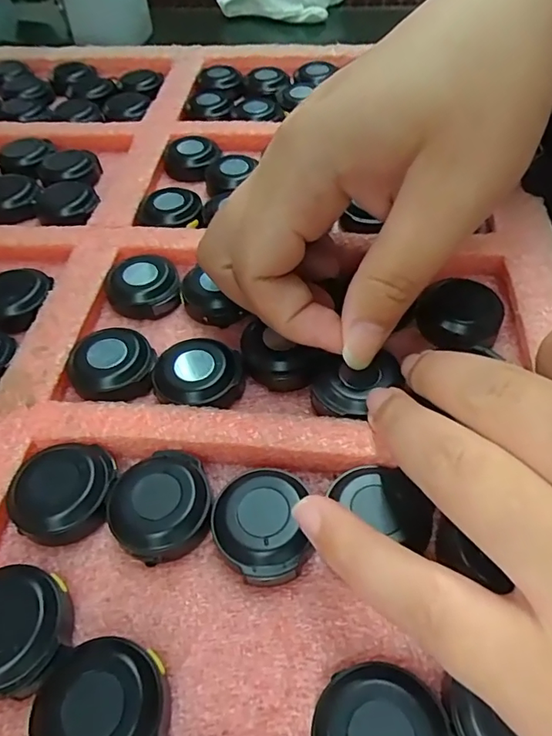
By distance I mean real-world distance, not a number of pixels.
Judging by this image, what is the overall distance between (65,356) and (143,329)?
32 mm

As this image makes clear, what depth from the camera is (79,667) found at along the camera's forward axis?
0.120 m

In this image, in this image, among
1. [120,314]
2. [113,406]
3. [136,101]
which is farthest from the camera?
[136,101]

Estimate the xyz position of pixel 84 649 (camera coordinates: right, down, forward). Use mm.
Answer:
(-46, 67, 123)

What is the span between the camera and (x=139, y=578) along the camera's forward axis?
0.470 feet

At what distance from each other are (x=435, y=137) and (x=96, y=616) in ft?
0.507

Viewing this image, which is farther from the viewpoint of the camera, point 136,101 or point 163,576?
point 136,101

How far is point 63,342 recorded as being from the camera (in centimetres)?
18.7

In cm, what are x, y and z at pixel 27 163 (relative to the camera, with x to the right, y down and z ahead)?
(-13.0, -10.7, 27.0)

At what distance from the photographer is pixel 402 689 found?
0.376ft

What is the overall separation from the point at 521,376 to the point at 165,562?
0.106m

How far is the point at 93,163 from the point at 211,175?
6.6 centimetres

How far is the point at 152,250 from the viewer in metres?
0.221

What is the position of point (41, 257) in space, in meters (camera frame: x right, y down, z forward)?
(-0.105, -0.050, 0.231)

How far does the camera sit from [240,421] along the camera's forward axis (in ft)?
0.532

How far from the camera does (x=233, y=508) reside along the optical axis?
0.144 m

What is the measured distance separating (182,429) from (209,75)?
0.257 metres

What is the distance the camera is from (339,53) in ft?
1.087

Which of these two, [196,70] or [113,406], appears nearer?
[113,406]

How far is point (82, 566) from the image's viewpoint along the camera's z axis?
0.480 ft

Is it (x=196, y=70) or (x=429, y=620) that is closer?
(x=429, y=620)

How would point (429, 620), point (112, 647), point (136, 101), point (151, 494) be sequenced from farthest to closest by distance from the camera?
point (136, 101)
point (151, 494)
point (112, 647)
point (429, 620)
